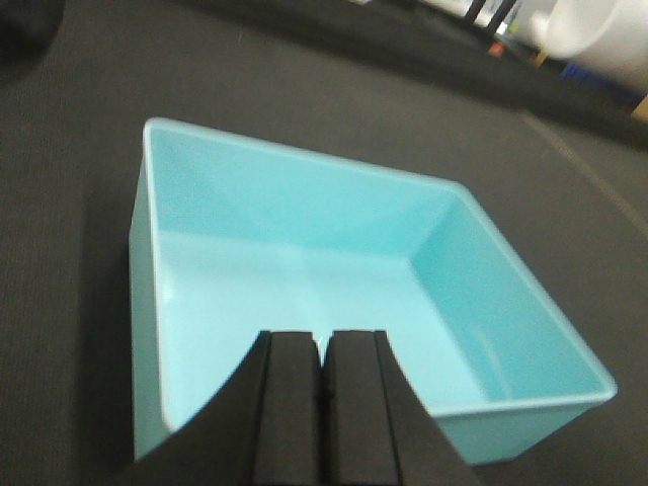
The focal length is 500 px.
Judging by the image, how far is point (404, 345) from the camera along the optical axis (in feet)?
1.471

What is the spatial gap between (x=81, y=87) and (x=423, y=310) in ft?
1.440

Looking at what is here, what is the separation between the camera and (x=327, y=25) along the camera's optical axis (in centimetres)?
96.3

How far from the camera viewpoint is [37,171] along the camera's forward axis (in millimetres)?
430

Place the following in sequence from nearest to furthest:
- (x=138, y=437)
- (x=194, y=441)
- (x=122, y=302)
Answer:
(x=194, y=441), (x=138, y=437), (x=122, y=302)

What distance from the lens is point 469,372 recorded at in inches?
17.97

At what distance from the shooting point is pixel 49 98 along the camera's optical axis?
1.703 ft

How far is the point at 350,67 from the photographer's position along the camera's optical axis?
100.0 centimetres

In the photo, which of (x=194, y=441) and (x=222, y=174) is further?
(x=222, y=174)

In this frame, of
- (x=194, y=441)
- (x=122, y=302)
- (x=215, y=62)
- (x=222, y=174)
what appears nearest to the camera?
(x=194, y=441)

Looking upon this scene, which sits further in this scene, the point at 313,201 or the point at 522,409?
the point at 313,201

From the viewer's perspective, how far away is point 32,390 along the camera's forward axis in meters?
0.292

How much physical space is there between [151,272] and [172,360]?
0.088m

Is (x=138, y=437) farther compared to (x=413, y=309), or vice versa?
(x=413, y=309)

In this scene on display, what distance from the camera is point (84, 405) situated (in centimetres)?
29.6

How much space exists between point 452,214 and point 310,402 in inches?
17.77

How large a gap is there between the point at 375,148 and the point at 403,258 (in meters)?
0.262

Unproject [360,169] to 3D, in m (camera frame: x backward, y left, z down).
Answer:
(-0.457, -0.044, -0.045)

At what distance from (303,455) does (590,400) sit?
334mm

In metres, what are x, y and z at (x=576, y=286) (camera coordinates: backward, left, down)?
(-0.681, -0.356, 0.090)

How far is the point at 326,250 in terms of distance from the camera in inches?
19.89

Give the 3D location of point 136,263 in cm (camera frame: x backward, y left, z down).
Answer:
(-35.7, 12.5, 3.2)

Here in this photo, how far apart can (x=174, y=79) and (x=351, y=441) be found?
653mm
